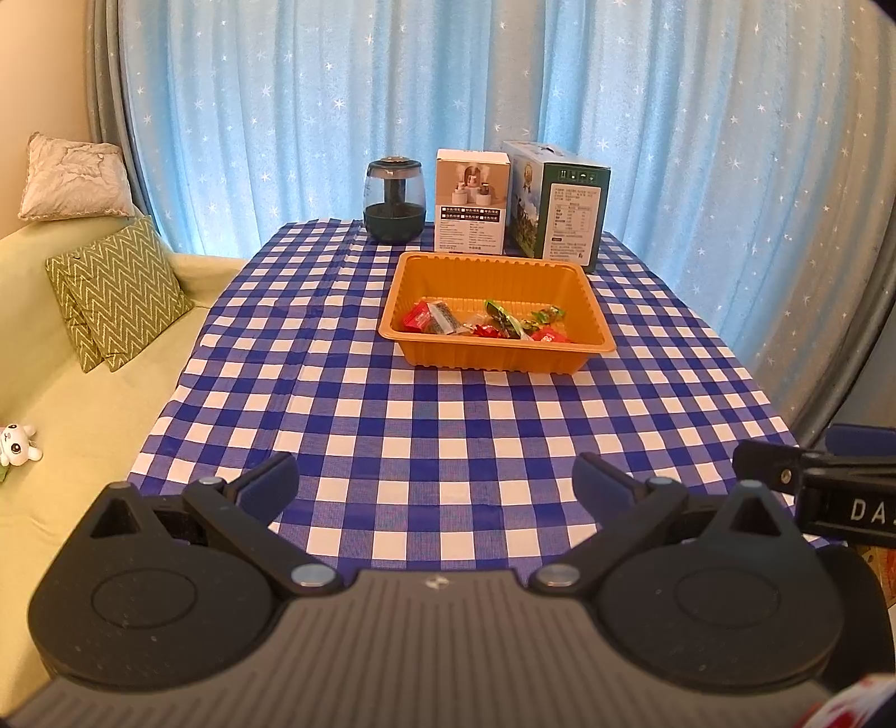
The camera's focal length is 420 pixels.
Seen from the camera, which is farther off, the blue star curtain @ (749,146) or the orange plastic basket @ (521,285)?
the blue star curtain

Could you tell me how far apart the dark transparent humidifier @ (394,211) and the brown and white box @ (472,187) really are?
~17.6 centimeters

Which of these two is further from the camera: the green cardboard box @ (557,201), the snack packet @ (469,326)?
the green cardboard box

